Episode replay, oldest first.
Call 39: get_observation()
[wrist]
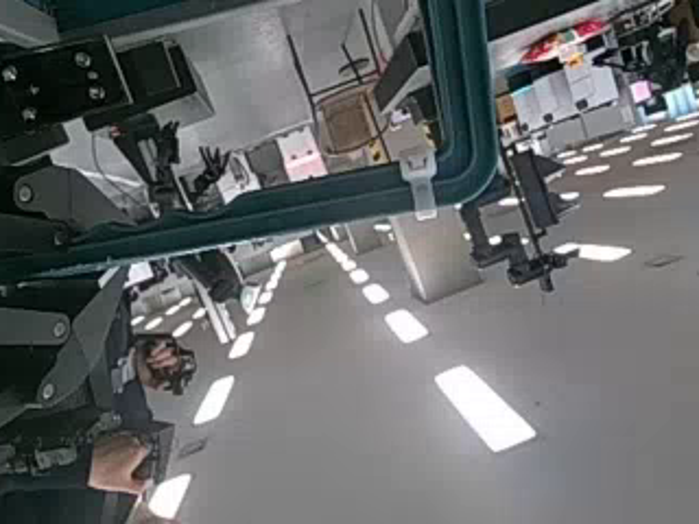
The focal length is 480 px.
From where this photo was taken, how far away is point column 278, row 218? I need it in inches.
7.1 in

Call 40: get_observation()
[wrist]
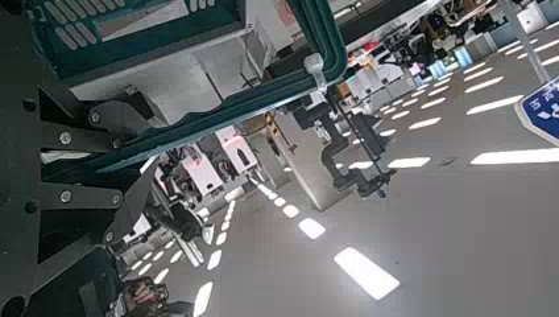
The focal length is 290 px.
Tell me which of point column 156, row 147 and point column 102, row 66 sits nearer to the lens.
point column 156, row 147

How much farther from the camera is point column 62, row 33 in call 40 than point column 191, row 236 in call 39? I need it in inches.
5.9 in

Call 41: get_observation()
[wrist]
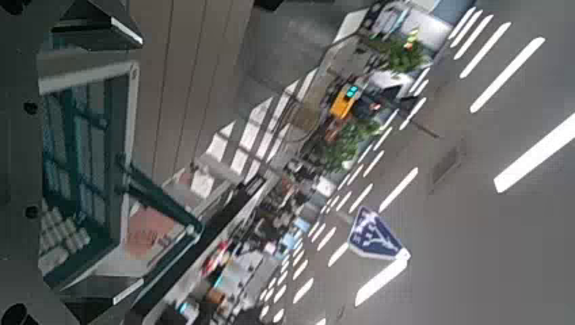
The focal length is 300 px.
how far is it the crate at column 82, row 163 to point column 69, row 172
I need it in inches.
1.4 in

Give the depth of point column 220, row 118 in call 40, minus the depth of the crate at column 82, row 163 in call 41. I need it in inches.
-6.8 in

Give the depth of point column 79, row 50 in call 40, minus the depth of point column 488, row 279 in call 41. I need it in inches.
-73.1 in

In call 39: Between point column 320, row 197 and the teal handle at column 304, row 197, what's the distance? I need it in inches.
0.2 in

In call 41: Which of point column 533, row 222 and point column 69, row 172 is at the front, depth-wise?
point column 69, row 172

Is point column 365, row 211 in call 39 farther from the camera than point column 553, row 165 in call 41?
no

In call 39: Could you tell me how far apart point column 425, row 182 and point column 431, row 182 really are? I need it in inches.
0.1 in

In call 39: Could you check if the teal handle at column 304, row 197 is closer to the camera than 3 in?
no

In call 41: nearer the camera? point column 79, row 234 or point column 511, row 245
point column 79, row 234

